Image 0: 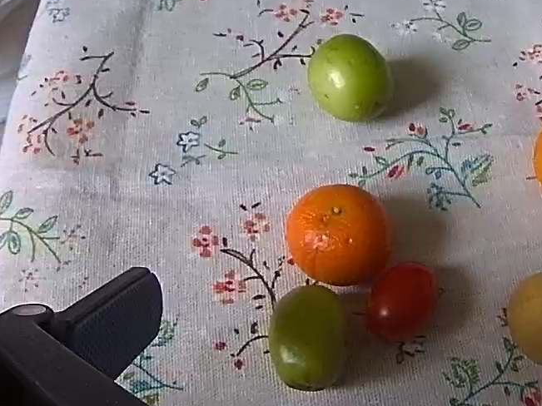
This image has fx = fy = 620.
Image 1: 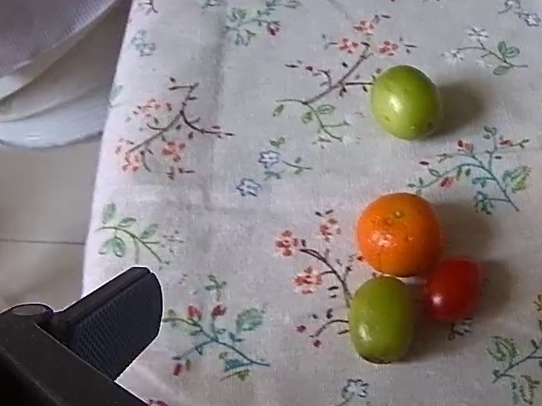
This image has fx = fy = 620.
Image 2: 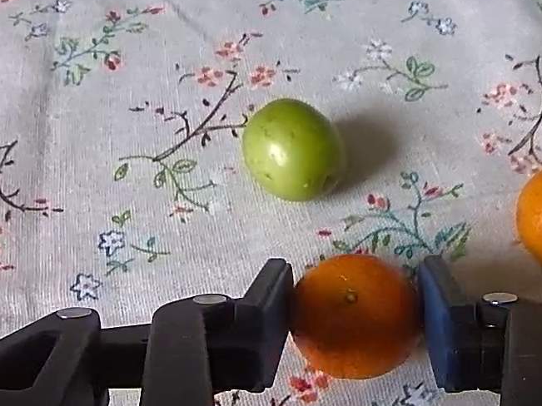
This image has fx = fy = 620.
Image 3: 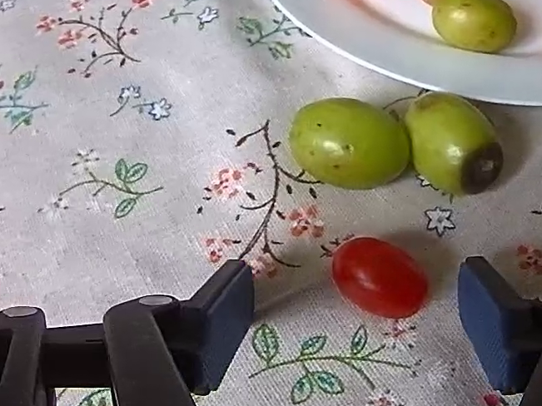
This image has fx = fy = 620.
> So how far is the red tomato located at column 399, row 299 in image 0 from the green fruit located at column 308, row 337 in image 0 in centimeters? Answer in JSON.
{"result_cm": 3.0}
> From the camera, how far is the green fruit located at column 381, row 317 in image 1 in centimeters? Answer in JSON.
{"result_cm": 20.4}
